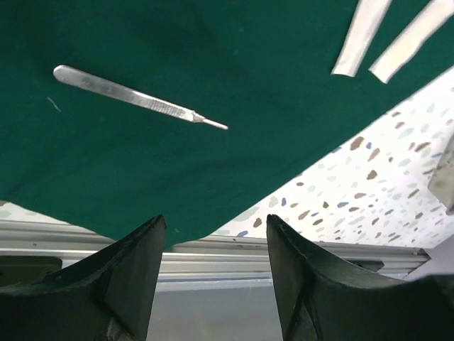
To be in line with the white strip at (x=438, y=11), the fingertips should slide 0.169 m to the right.
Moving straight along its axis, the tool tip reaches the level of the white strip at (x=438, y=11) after 0.152 m.
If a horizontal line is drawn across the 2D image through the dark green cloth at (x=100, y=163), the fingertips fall below it.
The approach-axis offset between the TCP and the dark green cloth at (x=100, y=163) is 0.069 m.
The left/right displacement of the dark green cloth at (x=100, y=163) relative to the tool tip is 0.094 m to the left.
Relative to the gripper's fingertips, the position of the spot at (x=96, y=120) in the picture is higher.
